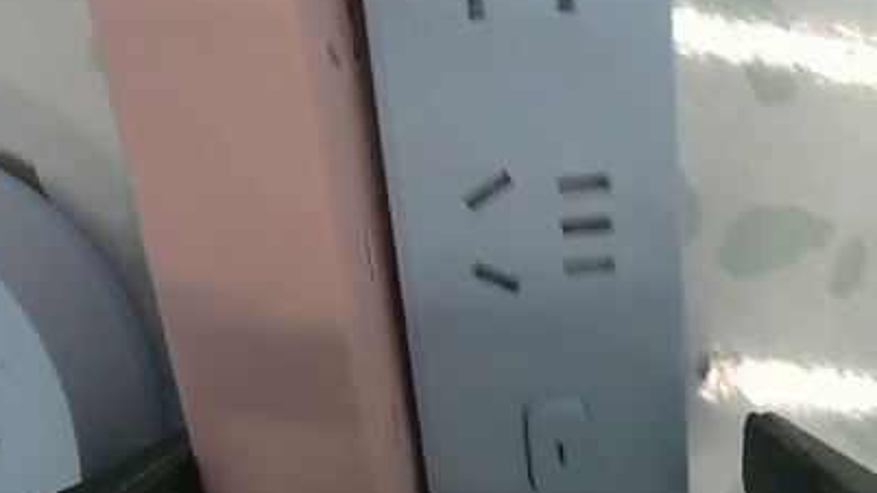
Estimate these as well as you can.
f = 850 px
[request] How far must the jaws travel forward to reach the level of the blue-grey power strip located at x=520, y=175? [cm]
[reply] About 1.6 cm
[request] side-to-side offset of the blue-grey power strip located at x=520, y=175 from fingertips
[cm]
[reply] Right 0.5 cm
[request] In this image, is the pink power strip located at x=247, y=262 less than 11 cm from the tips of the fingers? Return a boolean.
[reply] True
